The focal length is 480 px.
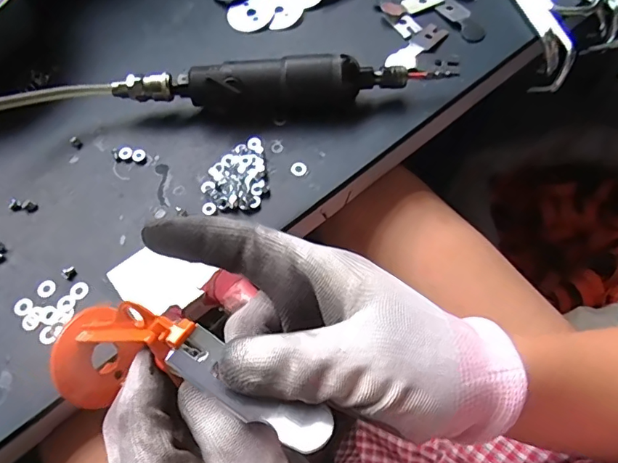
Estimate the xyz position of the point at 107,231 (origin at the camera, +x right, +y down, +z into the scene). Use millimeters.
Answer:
(-156, 0, 361)

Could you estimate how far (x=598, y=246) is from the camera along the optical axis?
76.5 centimetres

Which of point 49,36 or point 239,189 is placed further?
point 49,36

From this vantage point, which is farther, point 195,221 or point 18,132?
point 18,132

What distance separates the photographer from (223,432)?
17.3 cm

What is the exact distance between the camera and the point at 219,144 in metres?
0.397

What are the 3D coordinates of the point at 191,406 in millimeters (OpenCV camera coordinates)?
(-44, 66, 177)

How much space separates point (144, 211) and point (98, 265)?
0.053 meters

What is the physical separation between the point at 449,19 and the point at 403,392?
1.294 feet

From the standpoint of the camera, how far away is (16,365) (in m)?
0.316

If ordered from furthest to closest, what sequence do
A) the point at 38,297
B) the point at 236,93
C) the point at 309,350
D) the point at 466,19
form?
the point at 466,19
the point at 236,93
the point at 38,297
the point at 309,350

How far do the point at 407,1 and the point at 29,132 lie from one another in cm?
37.4

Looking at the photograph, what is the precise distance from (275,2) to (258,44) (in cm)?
4.9

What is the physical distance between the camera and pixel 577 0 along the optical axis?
47.4 centimetres

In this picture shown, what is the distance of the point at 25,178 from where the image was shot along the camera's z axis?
0.386m

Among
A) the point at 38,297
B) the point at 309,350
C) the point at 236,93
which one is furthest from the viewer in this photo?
the point at 236,93

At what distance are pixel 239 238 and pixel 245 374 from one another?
0.054 metres

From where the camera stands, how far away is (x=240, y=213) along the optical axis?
36.4 centimetres

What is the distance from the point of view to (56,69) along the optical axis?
0.443 metres

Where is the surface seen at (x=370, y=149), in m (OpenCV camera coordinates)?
(0.051, -0.068, 0.397)

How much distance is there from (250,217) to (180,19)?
0.241 metres

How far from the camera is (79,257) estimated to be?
0.351m

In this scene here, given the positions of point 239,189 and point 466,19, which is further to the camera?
point 466,19
